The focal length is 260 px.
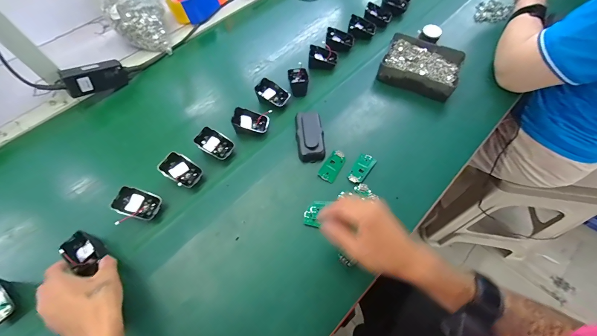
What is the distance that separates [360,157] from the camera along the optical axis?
1.640 feet

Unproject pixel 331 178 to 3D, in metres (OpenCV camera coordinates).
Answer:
(0.060, 0.020, 0.475)

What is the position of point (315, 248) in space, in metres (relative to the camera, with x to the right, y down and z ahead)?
(0.028, 0.130, 0.423)

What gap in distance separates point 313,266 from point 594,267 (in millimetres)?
1347

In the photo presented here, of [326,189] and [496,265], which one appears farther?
[496,265]

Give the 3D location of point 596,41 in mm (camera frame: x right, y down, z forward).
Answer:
(469, -199, 415)

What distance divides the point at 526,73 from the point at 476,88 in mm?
85

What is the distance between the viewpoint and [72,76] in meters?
0.539

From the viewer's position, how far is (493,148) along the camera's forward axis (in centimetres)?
70.9

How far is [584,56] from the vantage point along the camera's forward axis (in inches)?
17.05

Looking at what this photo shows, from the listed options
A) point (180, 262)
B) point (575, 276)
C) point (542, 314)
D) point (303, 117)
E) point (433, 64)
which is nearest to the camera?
point (542, 314)

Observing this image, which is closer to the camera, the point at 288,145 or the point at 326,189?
the point at 326,189

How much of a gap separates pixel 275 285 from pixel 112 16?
681 millimetres

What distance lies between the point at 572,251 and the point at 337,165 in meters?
1.246

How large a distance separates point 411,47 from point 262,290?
0.592m

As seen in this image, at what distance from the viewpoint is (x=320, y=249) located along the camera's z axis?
0.422m

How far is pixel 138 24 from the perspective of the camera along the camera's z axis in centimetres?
62.3

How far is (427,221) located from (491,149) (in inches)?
18.42

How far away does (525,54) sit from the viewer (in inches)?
20.14

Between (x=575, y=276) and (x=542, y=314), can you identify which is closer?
(x=542, y=314)

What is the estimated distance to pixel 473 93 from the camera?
0.566m

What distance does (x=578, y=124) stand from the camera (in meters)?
0.548

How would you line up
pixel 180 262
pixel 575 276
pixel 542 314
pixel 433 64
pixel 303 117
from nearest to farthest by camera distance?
pixel 542 314
pixel 180 262
pixel 303 117
pixel 433 64
pixel 575 276
